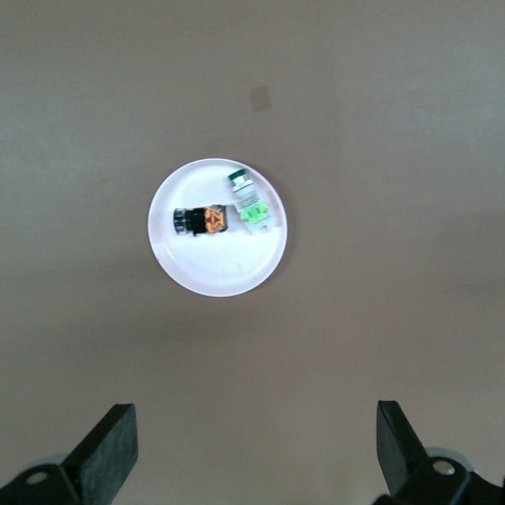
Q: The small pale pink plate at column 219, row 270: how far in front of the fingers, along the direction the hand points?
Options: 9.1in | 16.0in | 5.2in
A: 16.0in
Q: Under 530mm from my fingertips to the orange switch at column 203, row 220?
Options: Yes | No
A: Yes
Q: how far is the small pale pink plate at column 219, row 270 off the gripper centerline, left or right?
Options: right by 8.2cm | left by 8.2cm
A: left by 8.2cm
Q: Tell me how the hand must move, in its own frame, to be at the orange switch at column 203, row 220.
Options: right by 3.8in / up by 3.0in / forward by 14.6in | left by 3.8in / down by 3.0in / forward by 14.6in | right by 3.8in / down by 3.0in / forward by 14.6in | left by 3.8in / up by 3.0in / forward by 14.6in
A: left by 3.8in / up by 3.0in / forward by 14.6in
